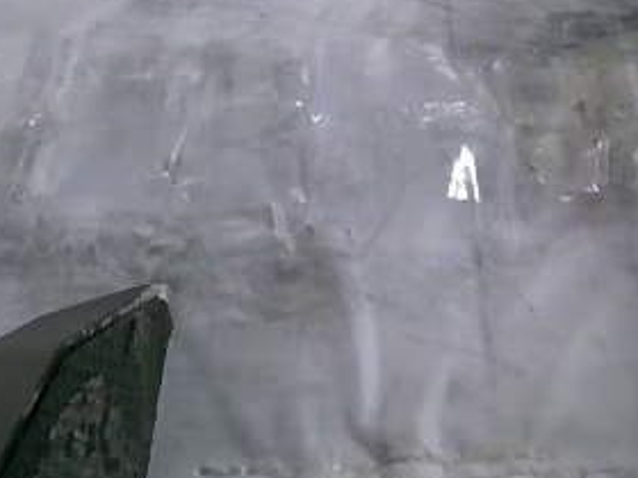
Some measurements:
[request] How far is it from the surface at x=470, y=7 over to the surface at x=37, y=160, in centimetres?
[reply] Looks like 7.1 centimetres.
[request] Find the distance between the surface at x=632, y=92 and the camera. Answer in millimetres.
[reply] Approximately 128 millimetres.
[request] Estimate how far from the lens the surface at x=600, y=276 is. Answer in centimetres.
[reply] Depth: 10.5 centimetres.
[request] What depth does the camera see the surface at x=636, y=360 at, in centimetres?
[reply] Estimated at 9.7 centimetres.
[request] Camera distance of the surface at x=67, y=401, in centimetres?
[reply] It's roughly 7.5 centimetres from the lens.
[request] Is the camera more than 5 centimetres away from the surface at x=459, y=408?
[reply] yes
